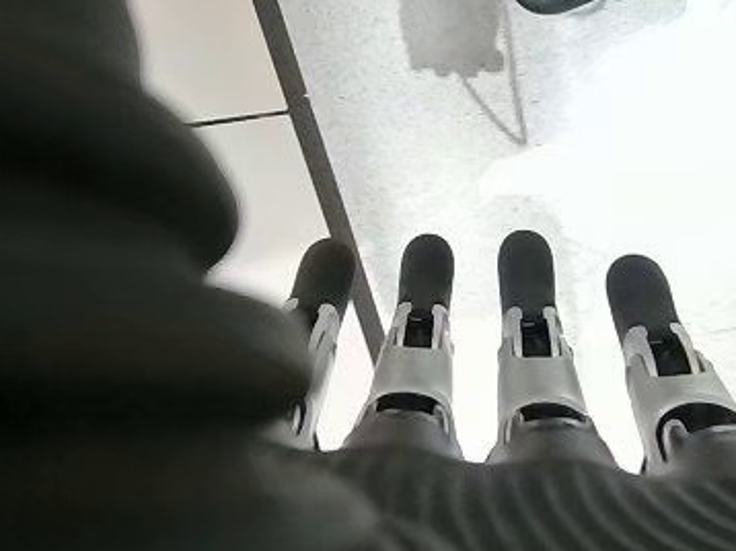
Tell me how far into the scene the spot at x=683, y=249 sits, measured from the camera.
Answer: 0.485 m
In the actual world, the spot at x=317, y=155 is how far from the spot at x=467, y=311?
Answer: 0.183 m
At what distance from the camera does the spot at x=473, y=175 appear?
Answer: 0.503 m
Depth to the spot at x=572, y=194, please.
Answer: 0.491 m
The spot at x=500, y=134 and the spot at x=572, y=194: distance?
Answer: 0.077 m
